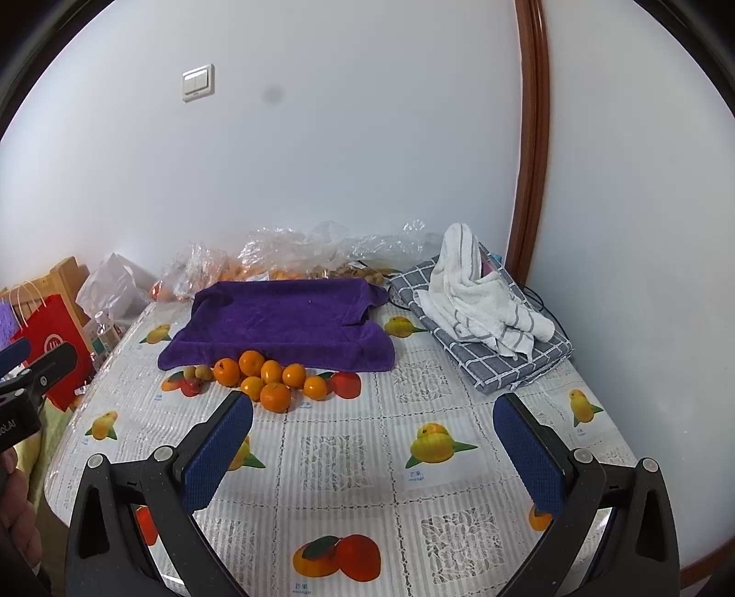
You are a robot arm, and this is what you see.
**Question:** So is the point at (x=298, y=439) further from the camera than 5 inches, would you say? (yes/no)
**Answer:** Yes

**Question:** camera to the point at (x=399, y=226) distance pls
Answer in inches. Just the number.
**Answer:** 25.8

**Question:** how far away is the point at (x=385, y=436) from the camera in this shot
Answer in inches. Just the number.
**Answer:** 12.5

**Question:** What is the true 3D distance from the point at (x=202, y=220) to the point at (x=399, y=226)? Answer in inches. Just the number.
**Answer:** 19.8

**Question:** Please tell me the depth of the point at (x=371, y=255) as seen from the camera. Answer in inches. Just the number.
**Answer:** 22.2

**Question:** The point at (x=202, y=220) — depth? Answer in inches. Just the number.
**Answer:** 23.5

